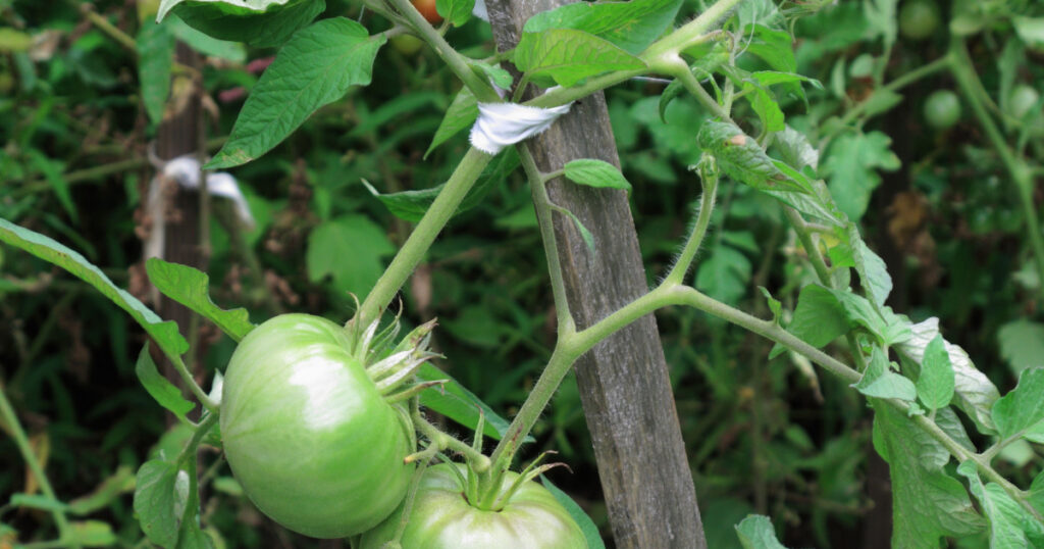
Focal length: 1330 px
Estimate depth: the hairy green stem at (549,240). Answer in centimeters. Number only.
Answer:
50.5
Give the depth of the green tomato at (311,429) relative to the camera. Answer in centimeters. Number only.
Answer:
43.0
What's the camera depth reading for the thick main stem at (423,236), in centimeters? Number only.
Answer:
49.6
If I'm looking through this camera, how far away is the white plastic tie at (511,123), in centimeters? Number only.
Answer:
49.5
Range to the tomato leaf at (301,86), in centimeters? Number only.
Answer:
48.7
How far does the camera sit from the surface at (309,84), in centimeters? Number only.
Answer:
48.8
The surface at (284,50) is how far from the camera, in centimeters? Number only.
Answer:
48.5
